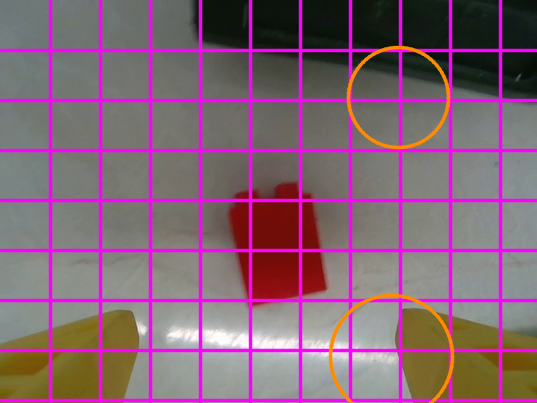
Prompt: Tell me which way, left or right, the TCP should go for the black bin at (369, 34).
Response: The answer is right.

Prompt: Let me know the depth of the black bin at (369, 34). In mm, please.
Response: Looks like 97 millimetres.

